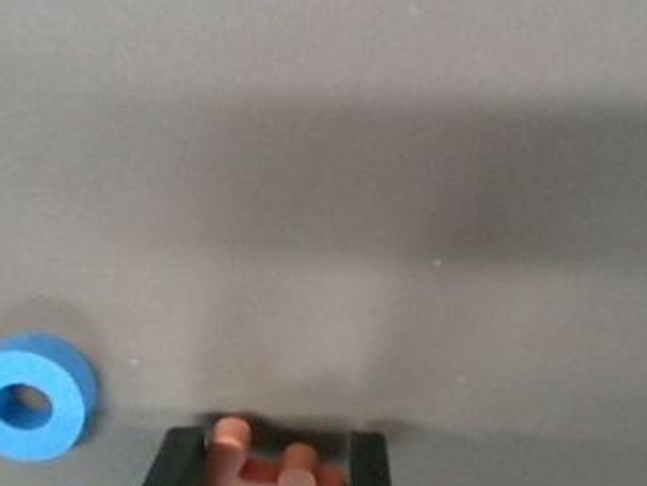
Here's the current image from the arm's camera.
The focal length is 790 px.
Is the point at <643, 462> nearer the camera than the point at <394, 13>, or is it the reverse? For the point at <643, 462> versus the point at <394, 13>, closer to the camera is the point at <394, 13>.
Quick one: depth of the point at <125, 192>? Looking through the camera, the point at <125, 192> is about 5.9 inches away.
The point at <11, 356> — depth? The z-distance from the camera to the point at <11, 356> is 6.1 inches.
Find the distance between the point at <366, 90> and the camera. The point at <366, 90> has a depth from the camera of 5.6 inches.
how far away is the point at <486, 248> from the camera in this shot The point at <486, 248> sits 6.0 inches from the camera.
Give me the range from the camera to the point at <233, 335>. The point at <233, 335> lies at roughly 6.3 inches from the camera.
